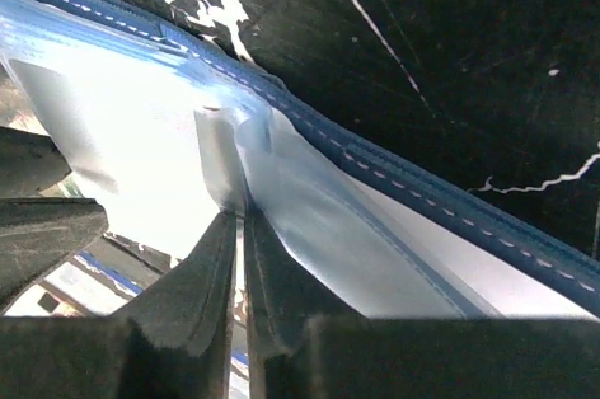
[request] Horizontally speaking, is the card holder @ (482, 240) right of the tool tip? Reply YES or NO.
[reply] YES
